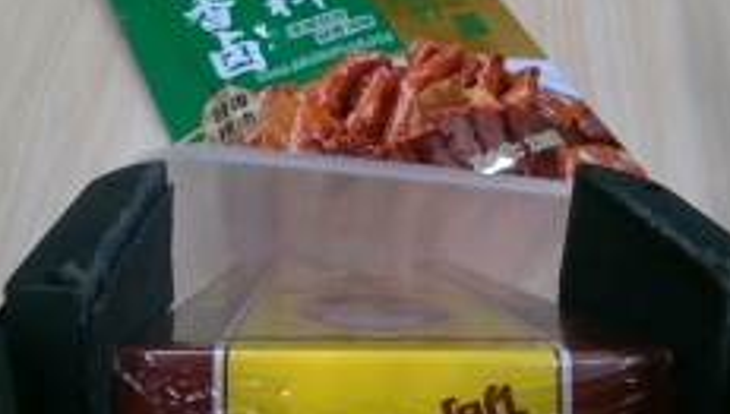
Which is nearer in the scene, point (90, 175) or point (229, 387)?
point (229, 387)

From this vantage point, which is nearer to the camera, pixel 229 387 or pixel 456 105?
pixel 229 387

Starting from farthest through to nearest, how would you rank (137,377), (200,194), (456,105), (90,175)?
1. (456,105)
2. (90,175)
3. (200,194)
4. (137,377)

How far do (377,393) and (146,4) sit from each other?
0.260 m

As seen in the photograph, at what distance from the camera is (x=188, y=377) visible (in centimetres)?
6.4

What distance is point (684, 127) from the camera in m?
0.298

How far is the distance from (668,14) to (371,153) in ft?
0.561

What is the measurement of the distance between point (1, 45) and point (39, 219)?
89 mm

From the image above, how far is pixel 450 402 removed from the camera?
0.068m

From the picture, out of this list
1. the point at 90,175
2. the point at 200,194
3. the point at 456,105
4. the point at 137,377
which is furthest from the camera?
the point at 456,105

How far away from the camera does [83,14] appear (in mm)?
292

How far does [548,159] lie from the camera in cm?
27.3

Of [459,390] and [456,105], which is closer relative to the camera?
[459,390]

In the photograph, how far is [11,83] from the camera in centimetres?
27.1

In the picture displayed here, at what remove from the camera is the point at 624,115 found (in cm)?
29.8

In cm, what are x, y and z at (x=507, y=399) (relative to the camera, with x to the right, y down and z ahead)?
(1.4, 1.9, 6.9)

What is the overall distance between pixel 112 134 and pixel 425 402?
23.0cm

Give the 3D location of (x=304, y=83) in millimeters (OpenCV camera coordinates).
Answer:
(-25, -50, 275)

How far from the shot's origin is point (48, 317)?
6.4cm

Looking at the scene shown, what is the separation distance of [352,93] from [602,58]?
11.8cm

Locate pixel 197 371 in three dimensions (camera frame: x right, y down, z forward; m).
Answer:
(-0.016, 0.015, 0.064)

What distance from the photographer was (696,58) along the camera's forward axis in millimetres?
318

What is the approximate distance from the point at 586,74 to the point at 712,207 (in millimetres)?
75
